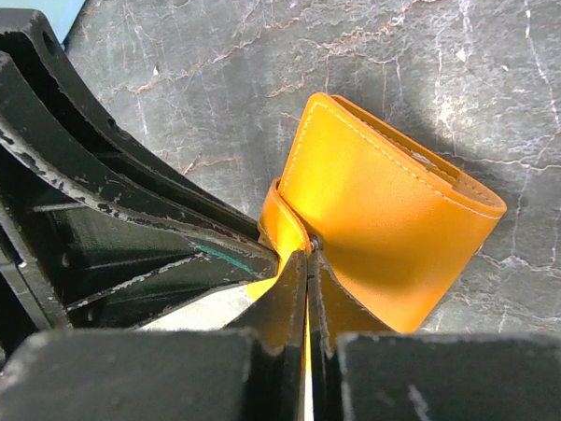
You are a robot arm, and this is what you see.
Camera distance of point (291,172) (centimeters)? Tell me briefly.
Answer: I'd say 15.4 centimetres.
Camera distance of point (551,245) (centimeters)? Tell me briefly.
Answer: I'd say 11.5 centimetres.
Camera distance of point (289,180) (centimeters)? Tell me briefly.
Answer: I'd say 15.5 centimetres.
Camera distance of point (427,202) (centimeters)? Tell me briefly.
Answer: I'd say 11.8 centimetres.
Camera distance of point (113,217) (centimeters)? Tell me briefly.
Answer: I'd say 13.5 centimetres.
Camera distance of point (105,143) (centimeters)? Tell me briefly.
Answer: I'd say 13.6 centimetres.
